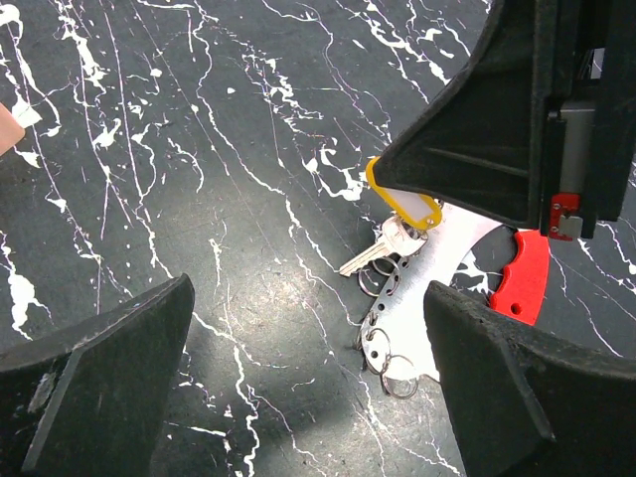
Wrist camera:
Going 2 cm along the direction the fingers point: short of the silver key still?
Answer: Yes
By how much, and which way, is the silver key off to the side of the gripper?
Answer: Right by 4.8 cm
